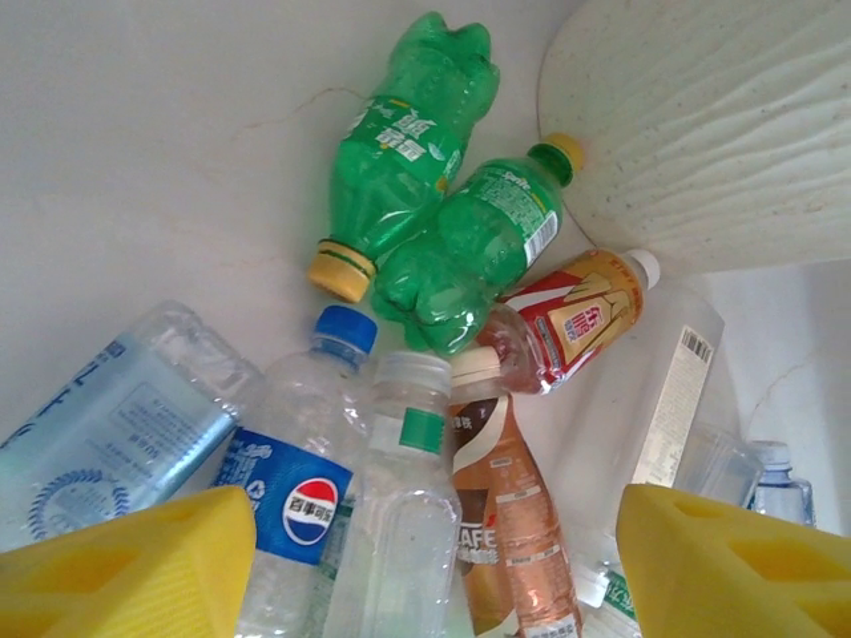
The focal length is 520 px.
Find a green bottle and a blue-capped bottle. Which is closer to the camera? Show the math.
Green bottle: at (400, 153), depth ≈ 24.9 cm
Blue-capped bottle: at (294, 455), depth ≈ 21.6 cm
Compare the depths: 21.6 < 24.9
Answer: blue-capped bottle
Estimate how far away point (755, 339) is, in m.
0.462
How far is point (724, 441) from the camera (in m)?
0.333
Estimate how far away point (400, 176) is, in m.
0.251
